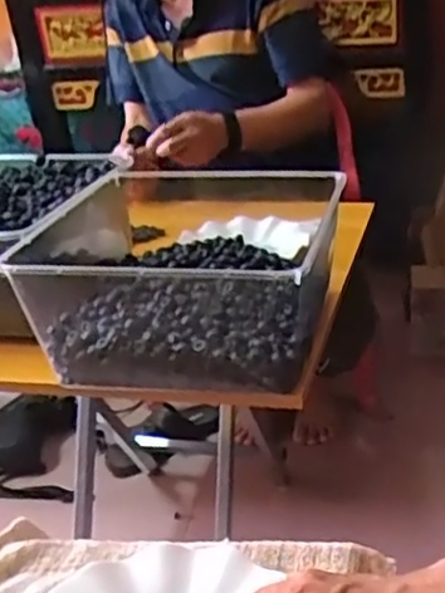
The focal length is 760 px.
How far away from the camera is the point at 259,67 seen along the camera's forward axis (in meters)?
1.445

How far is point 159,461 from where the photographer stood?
4.858 ft

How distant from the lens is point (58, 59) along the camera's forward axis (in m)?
1.834

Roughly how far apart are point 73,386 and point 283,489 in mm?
1207

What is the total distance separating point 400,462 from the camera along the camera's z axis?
184.7 cm

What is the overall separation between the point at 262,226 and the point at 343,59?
815 millimetres

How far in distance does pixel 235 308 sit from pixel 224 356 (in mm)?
61

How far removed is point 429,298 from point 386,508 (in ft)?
1.863

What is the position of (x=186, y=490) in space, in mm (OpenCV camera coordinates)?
(-67, 375, 1459)

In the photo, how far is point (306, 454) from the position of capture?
1.886m

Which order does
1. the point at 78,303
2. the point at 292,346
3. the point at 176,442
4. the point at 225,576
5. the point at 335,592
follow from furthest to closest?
1. the point at 176,442
2. the point at 78,303
3. the point at 292,346
4. the point at 225,576
5. the point at 335,592

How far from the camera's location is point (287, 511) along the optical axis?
189.8cm

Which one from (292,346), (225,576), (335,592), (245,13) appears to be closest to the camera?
(335,592)

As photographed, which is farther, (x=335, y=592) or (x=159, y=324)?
(x=159, y=324)

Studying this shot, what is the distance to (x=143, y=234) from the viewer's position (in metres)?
1.192

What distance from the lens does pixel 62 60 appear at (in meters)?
1.830

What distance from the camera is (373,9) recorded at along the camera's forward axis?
169.5cm

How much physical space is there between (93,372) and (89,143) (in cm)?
122.7

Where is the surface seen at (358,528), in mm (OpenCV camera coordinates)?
(347, 594, 1881)

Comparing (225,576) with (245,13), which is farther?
(245,13)

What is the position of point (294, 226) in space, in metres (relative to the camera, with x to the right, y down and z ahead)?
(0.106, -0.098, 1.099)

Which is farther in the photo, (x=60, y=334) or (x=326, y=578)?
(x=60, y=334)

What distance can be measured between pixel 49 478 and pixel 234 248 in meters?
0.816
